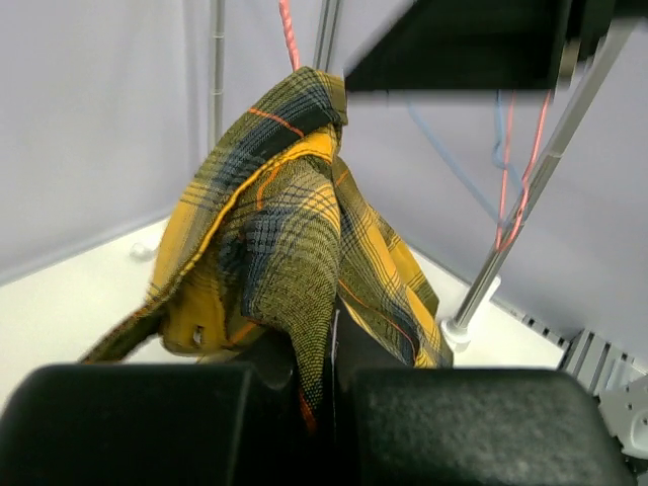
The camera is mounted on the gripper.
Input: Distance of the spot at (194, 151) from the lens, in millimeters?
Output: Around 769 millimeters.
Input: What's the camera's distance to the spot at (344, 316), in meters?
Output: 0.110 meters from the camera.
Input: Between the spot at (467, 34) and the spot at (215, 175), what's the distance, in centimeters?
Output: Estimated: 10.9 centimeters.
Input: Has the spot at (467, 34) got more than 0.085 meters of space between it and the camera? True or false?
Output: true
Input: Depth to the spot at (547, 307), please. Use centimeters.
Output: Its depth is about 77.8 centimeters.
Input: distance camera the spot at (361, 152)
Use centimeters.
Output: Looks like 91.9 centimeters.
